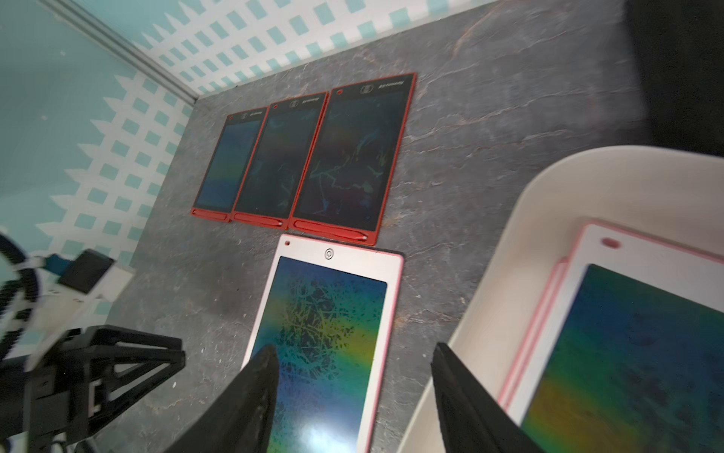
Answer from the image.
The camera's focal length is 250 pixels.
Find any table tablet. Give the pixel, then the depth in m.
(325, 313), 0.296 metres
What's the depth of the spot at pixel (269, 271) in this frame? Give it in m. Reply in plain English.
0.362 metres from the camera.
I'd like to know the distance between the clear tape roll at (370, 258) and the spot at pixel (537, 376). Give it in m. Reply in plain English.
This photo doesn't show any clear tape roll.
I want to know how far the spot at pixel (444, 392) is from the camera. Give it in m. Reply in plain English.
Approximately 0.085 metres.
